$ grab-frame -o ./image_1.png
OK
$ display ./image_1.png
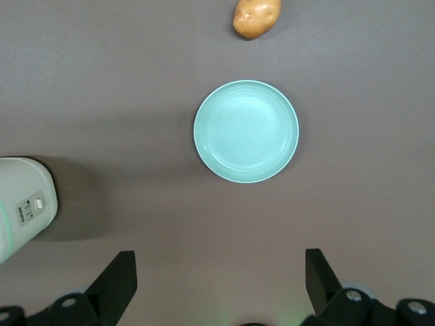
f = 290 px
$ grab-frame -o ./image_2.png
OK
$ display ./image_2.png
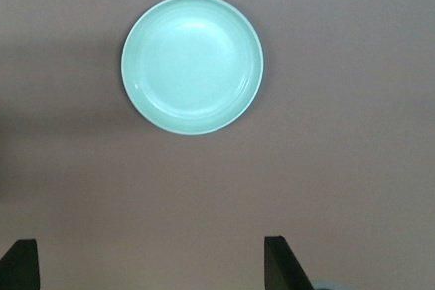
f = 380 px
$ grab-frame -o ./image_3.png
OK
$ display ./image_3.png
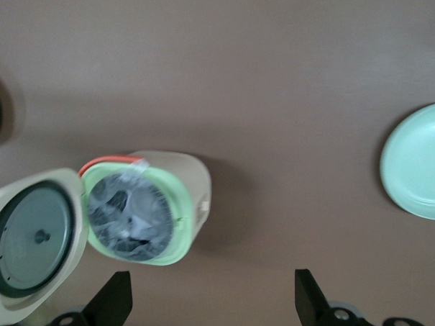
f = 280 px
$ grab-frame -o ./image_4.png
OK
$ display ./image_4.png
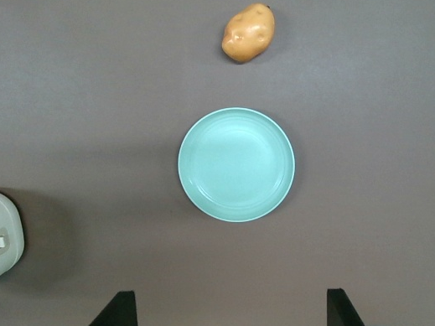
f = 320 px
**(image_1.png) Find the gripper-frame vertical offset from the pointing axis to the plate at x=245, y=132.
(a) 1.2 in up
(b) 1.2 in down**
(a)

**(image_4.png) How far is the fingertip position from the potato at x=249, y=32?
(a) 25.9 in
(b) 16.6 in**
(b)

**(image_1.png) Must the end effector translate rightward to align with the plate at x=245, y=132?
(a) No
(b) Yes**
(b)

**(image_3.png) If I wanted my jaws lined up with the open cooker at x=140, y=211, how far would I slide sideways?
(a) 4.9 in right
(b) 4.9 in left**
(b)

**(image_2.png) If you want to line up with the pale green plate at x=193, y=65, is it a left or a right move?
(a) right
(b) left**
(a)

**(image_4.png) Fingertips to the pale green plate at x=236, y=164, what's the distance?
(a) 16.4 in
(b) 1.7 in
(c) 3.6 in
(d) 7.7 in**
(a)

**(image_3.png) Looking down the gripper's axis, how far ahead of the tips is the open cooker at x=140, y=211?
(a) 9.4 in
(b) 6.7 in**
(a)

